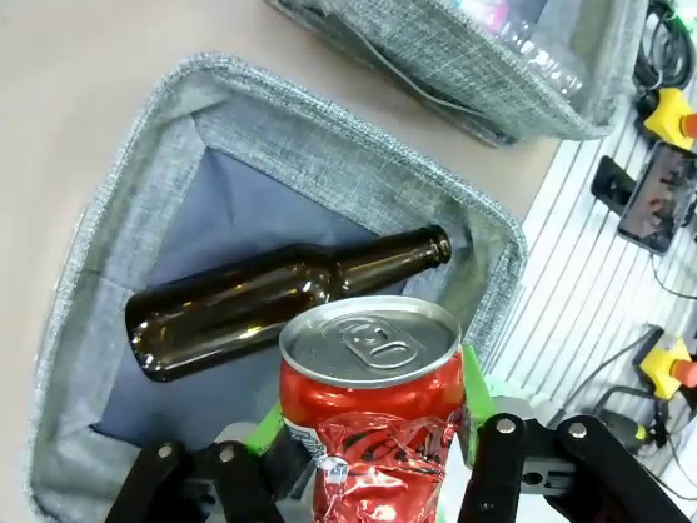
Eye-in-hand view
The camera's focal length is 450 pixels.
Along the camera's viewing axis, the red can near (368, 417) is 11.2 cm out.
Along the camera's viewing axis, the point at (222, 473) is 9.6 cm out.
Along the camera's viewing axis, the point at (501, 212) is 23.7 cm out.
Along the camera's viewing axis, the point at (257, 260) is 24.3 cm out.
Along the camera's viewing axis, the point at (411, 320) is 14.1 cm out.
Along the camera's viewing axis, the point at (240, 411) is 29.3 cm out.
